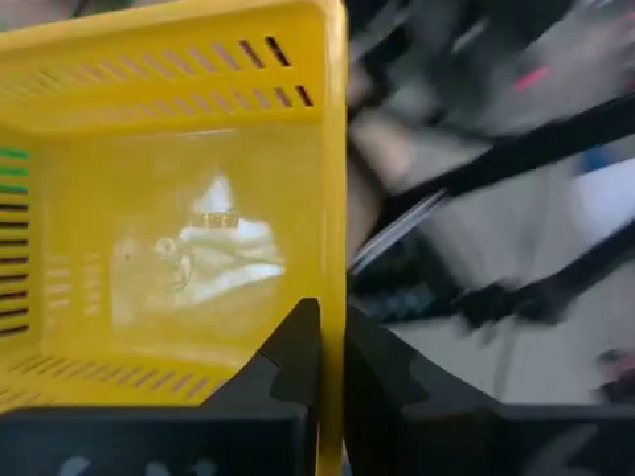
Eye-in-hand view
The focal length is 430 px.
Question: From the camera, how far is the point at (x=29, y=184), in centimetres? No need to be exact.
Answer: 20 centimetres, roughly.

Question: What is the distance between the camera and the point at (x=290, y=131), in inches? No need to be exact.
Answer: 7 inches, roughly.

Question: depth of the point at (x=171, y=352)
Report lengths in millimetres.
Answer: It's about 185 millimetres away.

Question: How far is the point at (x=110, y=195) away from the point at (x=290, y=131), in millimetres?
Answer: Roughly 91 millimetres in a straight line.

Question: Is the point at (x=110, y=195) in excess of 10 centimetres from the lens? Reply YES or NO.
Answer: YES

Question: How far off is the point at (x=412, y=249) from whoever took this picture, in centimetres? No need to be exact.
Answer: I'd say 75 centimetres.

